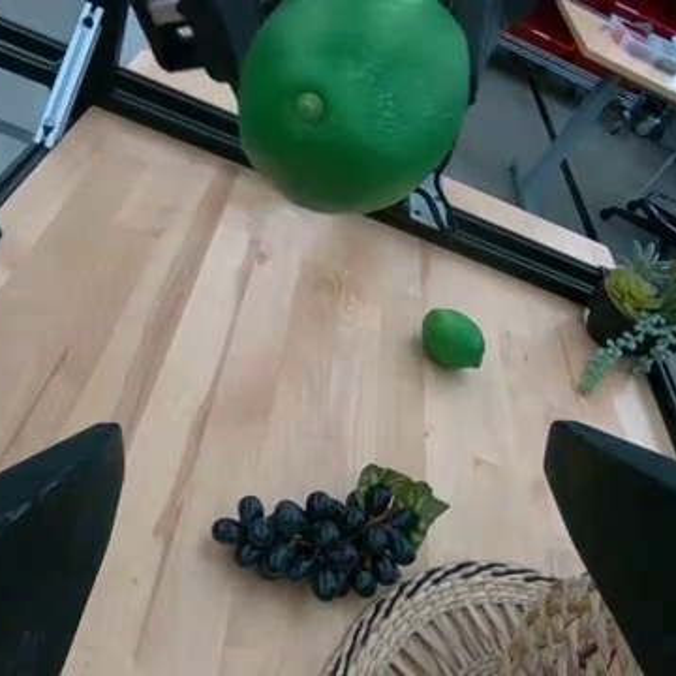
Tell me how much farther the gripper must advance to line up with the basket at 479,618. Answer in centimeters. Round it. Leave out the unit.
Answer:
23
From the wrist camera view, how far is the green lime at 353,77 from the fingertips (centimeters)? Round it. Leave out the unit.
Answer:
9
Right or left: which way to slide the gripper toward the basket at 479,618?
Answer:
right
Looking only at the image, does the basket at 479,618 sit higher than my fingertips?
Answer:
no
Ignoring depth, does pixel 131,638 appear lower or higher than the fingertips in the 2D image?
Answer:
lower
